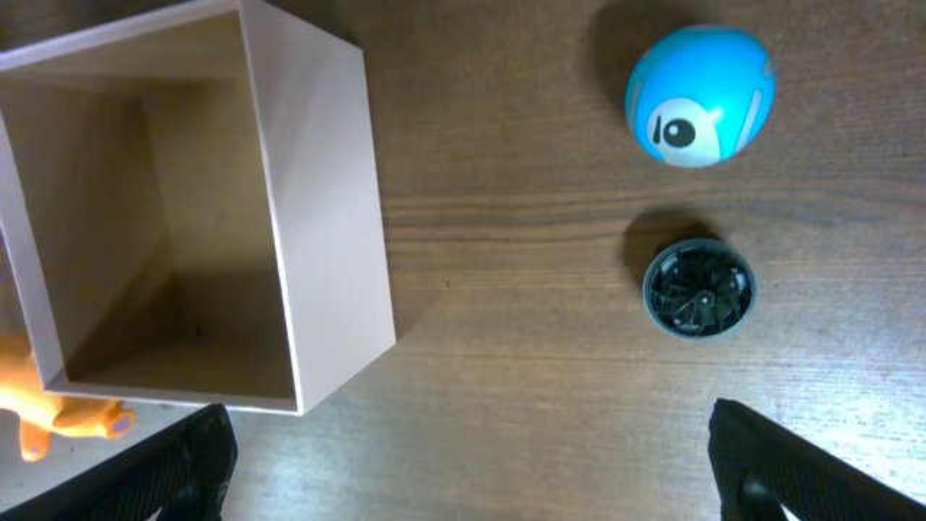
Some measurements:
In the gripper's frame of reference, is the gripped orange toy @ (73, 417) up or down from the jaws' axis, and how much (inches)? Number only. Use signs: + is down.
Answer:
7.1
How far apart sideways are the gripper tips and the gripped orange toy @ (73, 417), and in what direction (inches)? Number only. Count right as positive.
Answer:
-11.3
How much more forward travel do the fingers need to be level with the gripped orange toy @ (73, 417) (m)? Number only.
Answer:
0.191
